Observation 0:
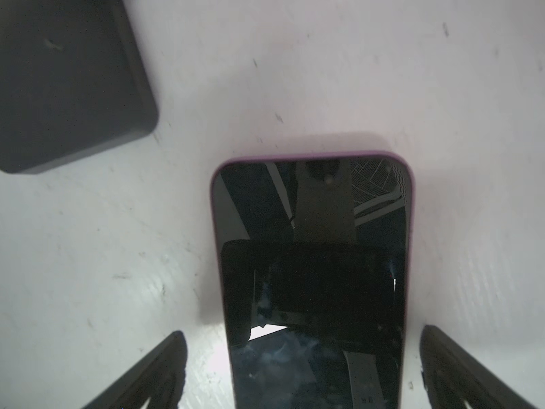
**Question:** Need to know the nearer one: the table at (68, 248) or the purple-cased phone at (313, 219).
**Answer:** purple-cased phone

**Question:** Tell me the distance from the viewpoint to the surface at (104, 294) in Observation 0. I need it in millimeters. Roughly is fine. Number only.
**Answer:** 112

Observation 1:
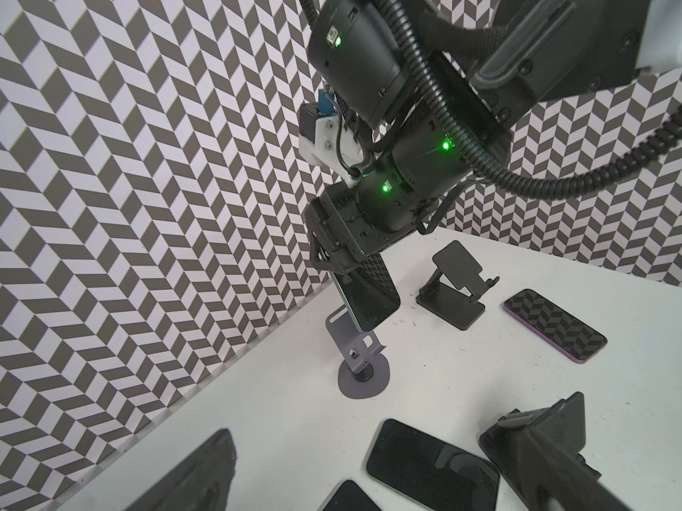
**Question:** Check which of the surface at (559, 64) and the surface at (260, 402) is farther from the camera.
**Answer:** surface at (260, 402)

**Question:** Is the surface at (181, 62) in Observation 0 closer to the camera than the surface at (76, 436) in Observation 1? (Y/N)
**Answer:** Y.

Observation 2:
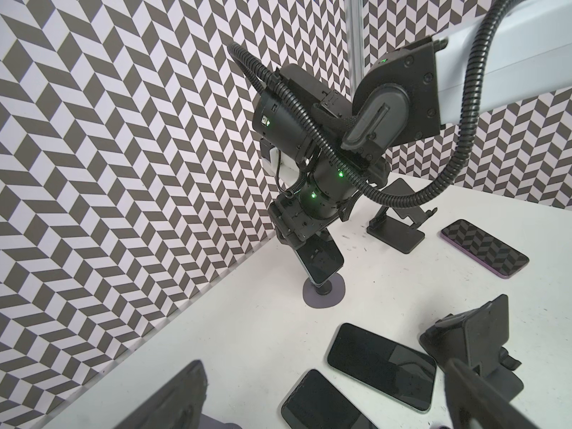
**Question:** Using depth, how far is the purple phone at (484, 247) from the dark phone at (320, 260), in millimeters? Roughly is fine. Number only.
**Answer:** 322

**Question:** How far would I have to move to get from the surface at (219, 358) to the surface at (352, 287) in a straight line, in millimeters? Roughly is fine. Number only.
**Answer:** 259

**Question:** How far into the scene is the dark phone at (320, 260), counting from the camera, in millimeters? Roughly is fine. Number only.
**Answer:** 406

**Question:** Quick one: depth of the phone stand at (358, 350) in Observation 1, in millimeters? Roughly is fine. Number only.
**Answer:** 401

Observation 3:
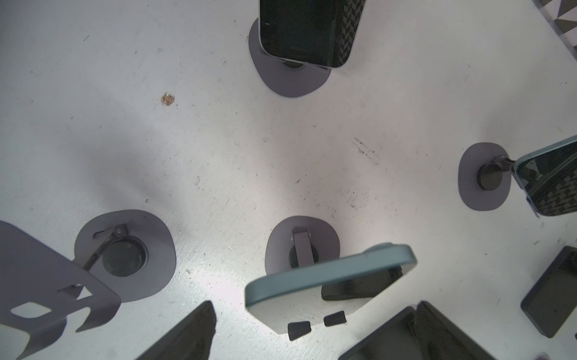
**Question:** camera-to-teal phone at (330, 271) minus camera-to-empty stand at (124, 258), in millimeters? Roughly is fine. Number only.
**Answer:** -115

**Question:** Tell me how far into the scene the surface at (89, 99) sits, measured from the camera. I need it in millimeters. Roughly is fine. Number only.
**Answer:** 181

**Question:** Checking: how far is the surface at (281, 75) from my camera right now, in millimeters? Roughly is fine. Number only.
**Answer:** 209

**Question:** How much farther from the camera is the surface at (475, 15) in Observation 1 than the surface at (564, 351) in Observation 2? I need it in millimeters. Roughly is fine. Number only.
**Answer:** 295

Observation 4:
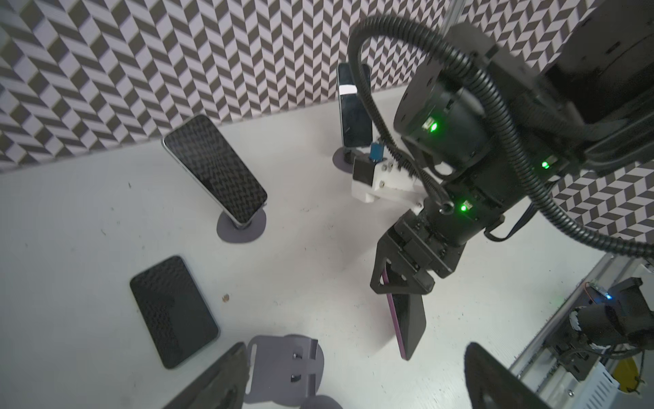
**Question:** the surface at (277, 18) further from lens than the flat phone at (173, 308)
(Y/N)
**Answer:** Y.

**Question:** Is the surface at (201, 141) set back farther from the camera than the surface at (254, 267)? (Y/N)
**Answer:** N.

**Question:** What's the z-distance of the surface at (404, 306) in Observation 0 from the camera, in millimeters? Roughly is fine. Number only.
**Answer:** 79

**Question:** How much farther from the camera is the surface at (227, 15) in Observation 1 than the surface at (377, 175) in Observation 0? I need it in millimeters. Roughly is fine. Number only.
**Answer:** 362

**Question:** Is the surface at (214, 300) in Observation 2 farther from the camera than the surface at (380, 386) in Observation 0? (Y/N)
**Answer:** Y.

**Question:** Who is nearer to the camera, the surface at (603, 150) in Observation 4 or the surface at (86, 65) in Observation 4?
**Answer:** surface at (603, 150) in Observation 4

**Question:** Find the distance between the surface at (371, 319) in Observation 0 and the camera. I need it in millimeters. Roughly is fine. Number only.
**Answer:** 82

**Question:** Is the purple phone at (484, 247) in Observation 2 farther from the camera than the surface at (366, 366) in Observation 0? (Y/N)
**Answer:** Y.

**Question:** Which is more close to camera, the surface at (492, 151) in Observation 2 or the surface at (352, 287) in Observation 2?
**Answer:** surface at (352, 287) in Observation 2

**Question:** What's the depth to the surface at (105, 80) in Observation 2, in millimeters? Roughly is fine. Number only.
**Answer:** 390

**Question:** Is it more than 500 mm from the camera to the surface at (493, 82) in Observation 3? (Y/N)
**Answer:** N.

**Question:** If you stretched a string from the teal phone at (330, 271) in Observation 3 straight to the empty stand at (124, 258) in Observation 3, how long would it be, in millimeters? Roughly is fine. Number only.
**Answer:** 216

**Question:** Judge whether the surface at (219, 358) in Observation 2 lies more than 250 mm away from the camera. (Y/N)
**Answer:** Y.

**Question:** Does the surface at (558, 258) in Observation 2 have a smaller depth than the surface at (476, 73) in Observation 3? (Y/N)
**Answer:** N.

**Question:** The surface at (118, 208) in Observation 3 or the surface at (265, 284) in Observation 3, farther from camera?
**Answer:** surface at (118, 208) in Observation 3

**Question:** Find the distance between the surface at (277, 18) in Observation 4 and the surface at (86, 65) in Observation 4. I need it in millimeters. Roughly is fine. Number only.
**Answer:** 344

